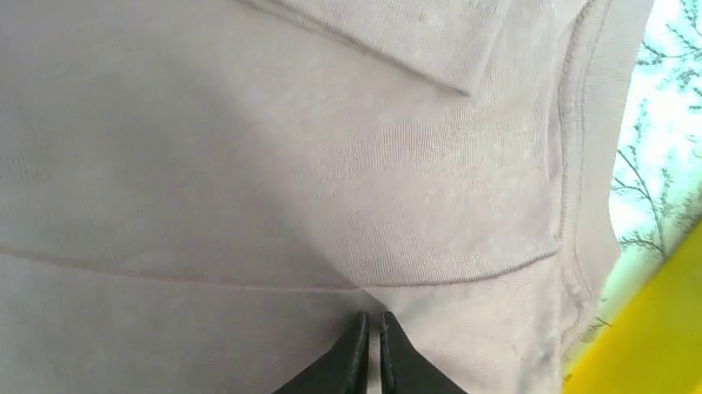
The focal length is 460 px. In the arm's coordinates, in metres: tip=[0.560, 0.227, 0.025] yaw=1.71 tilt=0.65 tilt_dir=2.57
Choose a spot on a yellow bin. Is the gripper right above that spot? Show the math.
Yellow bin: pixel (679, 345)
Spot straight below the gripper: (364, 311)
Error right in the image ≈ 0.126 m
Error up in the image ≈ -0.029 m
Image right, in the arm's axes = (cos(yaw), sin(yaw)) = (cos(1.71), sin(1.71)) = (-0.139, 0.990)
Image up, in the arm's axes = (-sin(yaw), cos(yaw)) = (-0.990, -0.139)
Move = error right × image right + error up × image up = 0.126 × (-0.139, 0.990) + (-0.029) × (-0.990, -0.139) = (0.011, 0.129) m
Goal = tip + move = (0.560, 0.227) + (0.011, 0.129) = (0.571, 0.356) m
Distance to move = √(0.011² + 0.129²) = 0.129 m
Lined up (within 0.02 m)? 0.129 ≥ 0.02, so no
